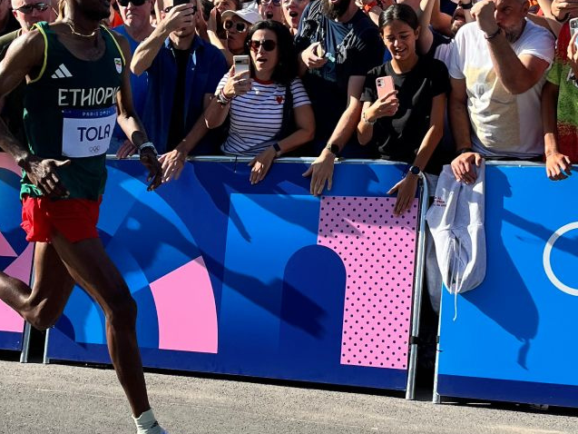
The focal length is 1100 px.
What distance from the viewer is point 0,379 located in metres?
6.60

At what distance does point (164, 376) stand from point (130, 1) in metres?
2.47

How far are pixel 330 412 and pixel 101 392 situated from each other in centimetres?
136

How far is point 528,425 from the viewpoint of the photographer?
5.79 m

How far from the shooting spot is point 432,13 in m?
7.63

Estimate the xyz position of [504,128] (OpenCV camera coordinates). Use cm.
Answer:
(125, -51, 640)

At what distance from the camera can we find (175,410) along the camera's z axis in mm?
5927

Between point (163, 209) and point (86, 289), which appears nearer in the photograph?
point (86, 289)

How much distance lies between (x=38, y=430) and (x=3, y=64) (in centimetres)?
182

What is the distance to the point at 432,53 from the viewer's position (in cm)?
667

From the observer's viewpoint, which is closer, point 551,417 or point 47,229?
point 47,229

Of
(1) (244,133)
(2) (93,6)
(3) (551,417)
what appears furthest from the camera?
(1) (244,133)

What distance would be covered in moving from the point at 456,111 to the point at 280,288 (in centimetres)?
149

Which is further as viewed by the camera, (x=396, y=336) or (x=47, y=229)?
(x=396, y=336)

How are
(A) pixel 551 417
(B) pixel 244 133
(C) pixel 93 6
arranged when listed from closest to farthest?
(C) pixel 93 6
(A) pixel 551 417
(B) pixel 244 133

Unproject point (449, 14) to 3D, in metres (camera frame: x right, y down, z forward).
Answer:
(1.18, -1.48, 8.09)

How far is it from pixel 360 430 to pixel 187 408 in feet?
3.30

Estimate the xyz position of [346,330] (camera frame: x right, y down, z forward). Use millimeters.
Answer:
(337, 673, 6479)

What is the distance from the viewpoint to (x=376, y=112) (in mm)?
6464

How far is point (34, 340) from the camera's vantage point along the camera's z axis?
7.23 m

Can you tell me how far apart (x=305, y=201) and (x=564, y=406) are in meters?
1.92

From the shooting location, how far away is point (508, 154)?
21.2 feet

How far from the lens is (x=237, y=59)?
656cm
